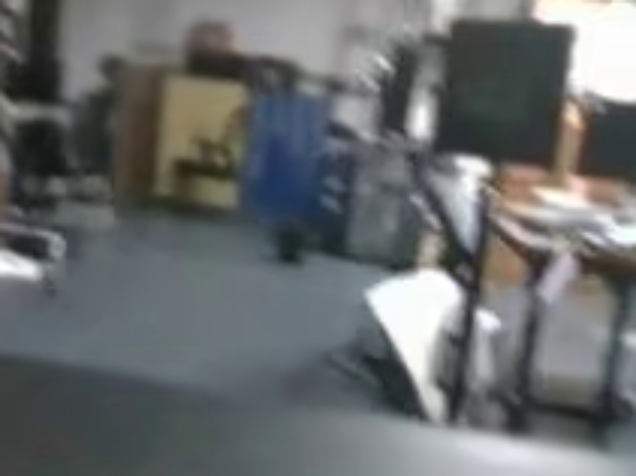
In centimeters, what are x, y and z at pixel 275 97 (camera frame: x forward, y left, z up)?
(771.2, 34.2, 105.4)

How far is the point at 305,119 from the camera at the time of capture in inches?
304.25

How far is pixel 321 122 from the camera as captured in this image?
305.84 inches

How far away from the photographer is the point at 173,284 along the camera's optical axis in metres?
5.00

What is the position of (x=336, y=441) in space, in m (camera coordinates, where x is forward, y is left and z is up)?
(0.673, -0.011, -0.138)

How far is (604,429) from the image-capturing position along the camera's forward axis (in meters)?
3.43

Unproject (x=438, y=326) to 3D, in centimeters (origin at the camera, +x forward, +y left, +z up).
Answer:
(346.8, -40.6, -31.1)

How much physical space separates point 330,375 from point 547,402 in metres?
0.78

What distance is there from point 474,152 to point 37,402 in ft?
5.87

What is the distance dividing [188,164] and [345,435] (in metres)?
7.21

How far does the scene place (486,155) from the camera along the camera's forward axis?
2.33 metres

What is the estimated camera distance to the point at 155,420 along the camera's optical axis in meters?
0.66

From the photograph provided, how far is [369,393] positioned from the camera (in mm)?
3537

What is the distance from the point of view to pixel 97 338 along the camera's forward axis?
377.5cm

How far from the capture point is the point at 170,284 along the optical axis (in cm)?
498.7
